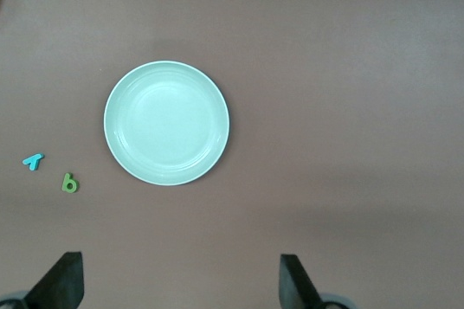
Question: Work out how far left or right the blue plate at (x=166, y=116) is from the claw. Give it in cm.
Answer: left by 5.0 cm

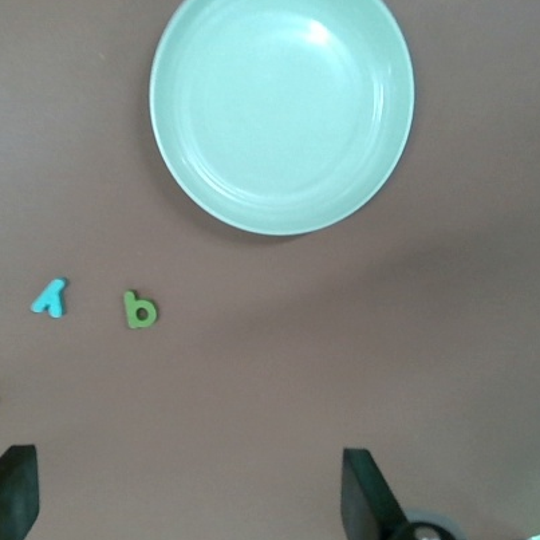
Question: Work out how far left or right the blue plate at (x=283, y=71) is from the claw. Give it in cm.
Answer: right by 5.5 cm

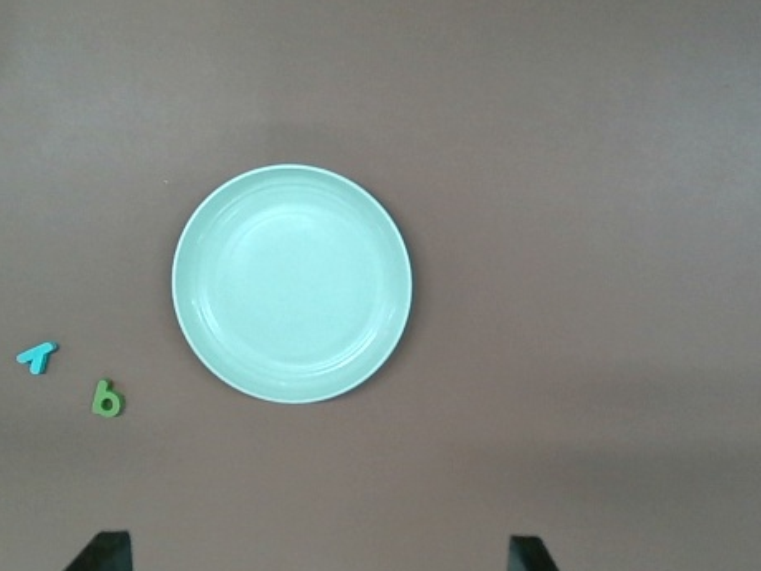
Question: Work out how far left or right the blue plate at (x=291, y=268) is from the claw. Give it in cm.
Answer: left by 5.0 cm

